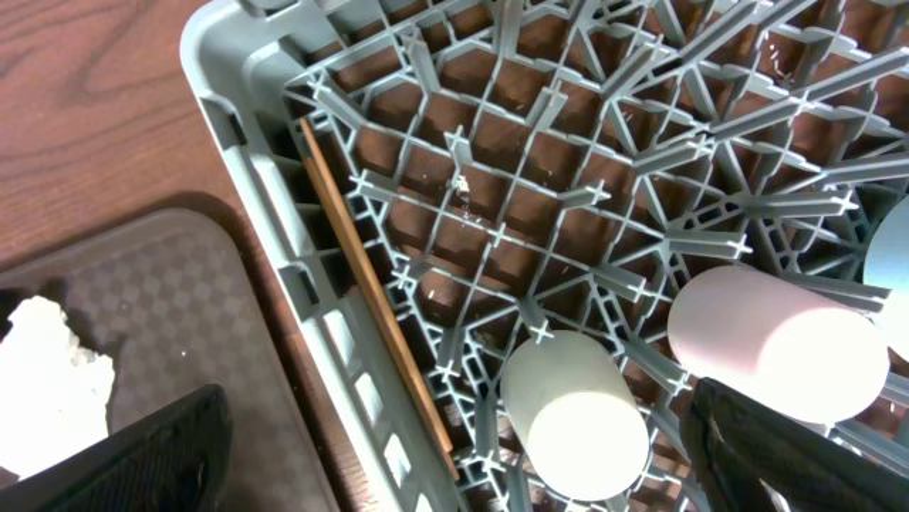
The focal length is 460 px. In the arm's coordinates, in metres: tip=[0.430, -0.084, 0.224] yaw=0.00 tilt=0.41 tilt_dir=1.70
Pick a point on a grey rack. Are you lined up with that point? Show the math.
Grey rack: pixel (781, 208)
Where the gripper would land: (470, 298)
Error right in the image ≈ 0.185 m
Error up in the image ≈ 0.060 m
Image right, in the arm's axes = (cos(yaw), sin(yaw)) = (cos(0.00), sin(0.00)) = (1.000, 0.000)
Image up, in the arm's axes = (-sin(yaw), cos(yaw)) = (0.000, 1.000)
Move = error right × image right + error up × image up = 0.185 × (1.000, 0.000) + 0.060 × (0.000, 1.000) = (0.185, 0.060) m
Goal = tip + move = (0.430, -0.084) + (0.185, 0.060) = (0.615, -0.024) m
Length of the move = √(0.185² + 0.060²) = 0.194 m
Lined up (within 0.02 m)? 0.194 ≥ 0.02, so no
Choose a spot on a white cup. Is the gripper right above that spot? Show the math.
White cup: pixel (578, 425)
Where the gripper would land: (470, 298)
Error right in the image ≈ 0.054 m
Error up in the image ≈ -0.049 m
Image right, in the arm's axes = (cos(yaw), sin(yaw)) = (cos(0.00), sin(0.00)) = (1.000, 0.000)
Image up, in the arm's axes = (-sin(yaw), cos(yaw)) = (0.000, 1.000)
Move = error right × image right + error up × image up = 0.054 × (1.000, 0.000) + (-0.049) × (0.000, 1.000) = (0.054, -0.049) m
Goal = tip + move = (0.430, -0.084) + (0.054, -0.049) = (0.484, -0.133) m
Length of the move = √(0.054² + (-0.049)²) = 0.073 m
Lined up (within 0.02 m)? 0.073 ≥ 0.02, so no
